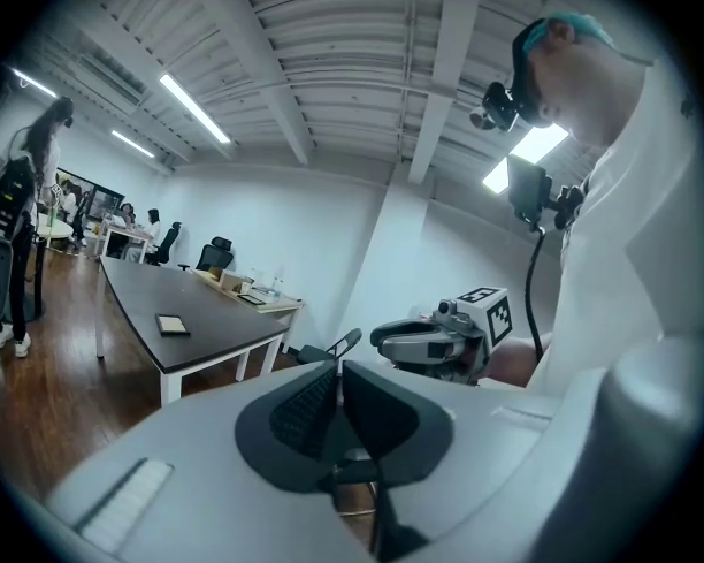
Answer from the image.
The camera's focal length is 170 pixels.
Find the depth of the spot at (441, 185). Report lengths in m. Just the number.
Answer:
1.88
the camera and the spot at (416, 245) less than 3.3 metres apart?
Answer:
Yes
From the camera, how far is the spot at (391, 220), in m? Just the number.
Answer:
1.74
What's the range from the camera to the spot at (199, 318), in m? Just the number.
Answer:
0.57
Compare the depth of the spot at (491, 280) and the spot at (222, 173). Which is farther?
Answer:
spot at (222, 173)
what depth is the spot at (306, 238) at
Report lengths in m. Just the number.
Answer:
2.01
